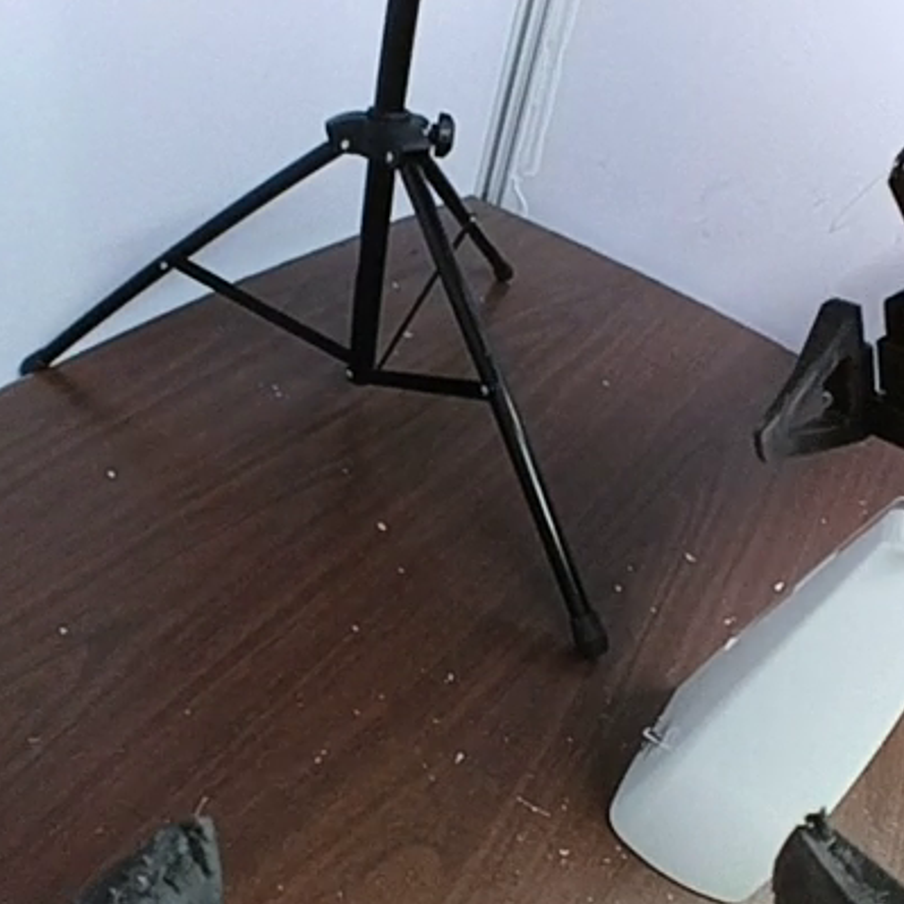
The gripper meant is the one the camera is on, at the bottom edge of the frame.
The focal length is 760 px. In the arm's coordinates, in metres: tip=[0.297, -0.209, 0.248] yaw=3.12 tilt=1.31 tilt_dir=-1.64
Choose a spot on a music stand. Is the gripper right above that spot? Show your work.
Music stand: pixel (402, 148)
Spot straight below the gripper: below the picture
Error right in the picture ≈ -0.052 m
Error up in the picture ≈ 0.391 m
Picture right, in the arm's axes = (cos(yaw), sin(yaw)) = (cos(3.12), sin(3.12)) = (-1.000, 0.022)
Picture up, in the arm's axes = (-sin(yaw), cos(yaw)) = (-0.022, -1.000)
Move = error right · picture right + error up · picture up = -0.052 · (-1.000, 0.022) + 0.391 · (-0.022, -1.000) = (0.043, -0.392) m
Target = tip + move = (0.297, -0.209) + (0.043, -0.392) = (0.340, -0.601) m
Distance to move = √(0.043² + (-0.392)²) = 0.394 m
Lined up (within 0.02 m)? 0.394 ≥ 0.02, so no
